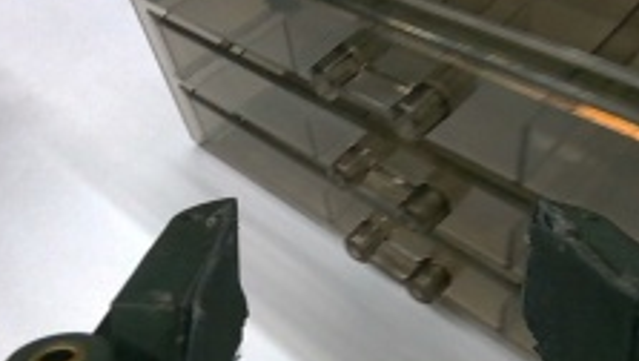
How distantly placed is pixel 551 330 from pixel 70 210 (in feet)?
0.712

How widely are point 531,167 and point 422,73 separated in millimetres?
31

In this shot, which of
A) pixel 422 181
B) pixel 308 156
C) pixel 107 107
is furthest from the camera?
pixel 107 107

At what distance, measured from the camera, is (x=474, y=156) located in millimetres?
141

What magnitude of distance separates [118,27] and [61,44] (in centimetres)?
3.2

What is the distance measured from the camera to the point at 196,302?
7.1cm

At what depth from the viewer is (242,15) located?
0.176 m

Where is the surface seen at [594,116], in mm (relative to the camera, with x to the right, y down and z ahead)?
(49, -11, 110)

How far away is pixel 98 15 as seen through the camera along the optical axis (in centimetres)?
35.9

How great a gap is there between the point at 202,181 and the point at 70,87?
0.109 meters

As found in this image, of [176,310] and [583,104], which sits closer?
[176,310]

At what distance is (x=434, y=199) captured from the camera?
0.522ft

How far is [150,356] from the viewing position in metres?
0.068

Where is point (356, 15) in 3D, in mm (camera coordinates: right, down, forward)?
(8, -37, 140)

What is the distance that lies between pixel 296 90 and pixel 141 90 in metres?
0.150

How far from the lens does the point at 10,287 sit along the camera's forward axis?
23.7 cm

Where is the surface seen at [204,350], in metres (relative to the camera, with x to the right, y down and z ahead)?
(-0.014, 0.020, 0.074)

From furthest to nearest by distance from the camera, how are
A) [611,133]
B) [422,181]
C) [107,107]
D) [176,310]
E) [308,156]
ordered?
[107,107], [308,156], [422,181], [611,133], [176,310]

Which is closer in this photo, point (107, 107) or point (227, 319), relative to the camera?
point (227, 319)

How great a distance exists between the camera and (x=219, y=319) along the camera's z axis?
0.080m

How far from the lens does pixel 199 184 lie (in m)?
0.256

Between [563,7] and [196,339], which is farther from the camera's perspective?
[563,7]

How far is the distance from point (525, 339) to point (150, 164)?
0.554 feet
